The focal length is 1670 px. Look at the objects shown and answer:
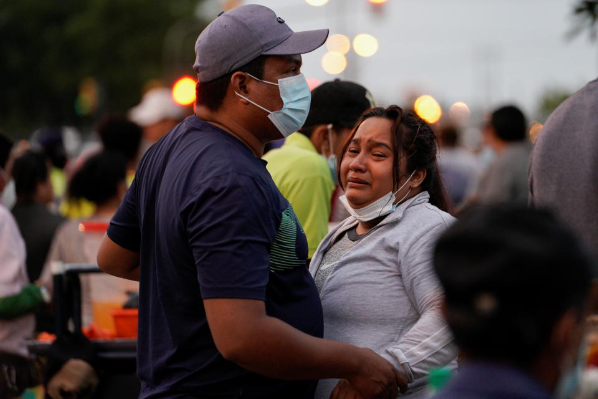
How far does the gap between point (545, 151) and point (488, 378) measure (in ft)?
12.8

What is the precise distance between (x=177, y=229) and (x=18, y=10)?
69.1 metres

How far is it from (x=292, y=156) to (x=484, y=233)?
528 cm

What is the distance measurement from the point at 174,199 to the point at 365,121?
1.62 metres

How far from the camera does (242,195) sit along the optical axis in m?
4.86

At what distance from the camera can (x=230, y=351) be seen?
4.81 metres

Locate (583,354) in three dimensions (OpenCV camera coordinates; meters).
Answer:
(0.86, 0.47, 5.02)

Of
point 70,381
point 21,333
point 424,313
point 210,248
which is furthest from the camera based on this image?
point 21,333

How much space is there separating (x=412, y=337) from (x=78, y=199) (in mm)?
6971

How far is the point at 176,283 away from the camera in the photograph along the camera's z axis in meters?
5.20

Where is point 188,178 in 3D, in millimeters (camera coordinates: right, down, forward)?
(-334, -63, 5031)

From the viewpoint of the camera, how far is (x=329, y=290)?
6.14m

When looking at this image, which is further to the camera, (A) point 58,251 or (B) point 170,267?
(A) point 58,251

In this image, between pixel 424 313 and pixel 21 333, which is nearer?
pixel 424 313

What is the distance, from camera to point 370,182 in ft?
20.5

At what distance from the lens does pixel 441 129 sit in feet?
74.7

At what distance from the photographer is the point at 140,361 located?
18.5 feet

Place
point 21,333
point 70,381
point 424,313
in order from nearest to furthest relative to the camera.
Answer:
point 424,313
point 70,381
point 21,333

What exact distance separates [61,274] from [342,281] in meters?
2.96

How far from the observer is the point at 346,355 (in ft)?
16.9

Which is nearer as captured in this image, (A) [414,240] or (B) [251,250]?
(B) [251,250]

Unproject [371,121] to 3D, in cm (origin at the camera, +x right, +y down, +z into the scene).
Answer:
(28, -30, 646)

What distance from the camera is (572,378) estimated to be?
3.66 m
